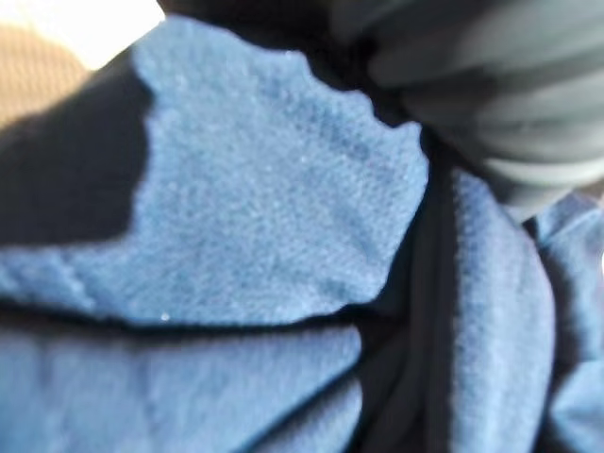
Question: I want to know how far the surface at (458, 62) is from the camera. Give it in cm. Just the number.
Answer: 5.2

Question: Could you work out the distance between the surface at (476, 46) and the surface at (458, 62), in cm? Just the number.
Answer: 0.3

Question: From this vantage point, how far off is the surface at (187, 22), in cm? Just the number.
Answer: 4.5

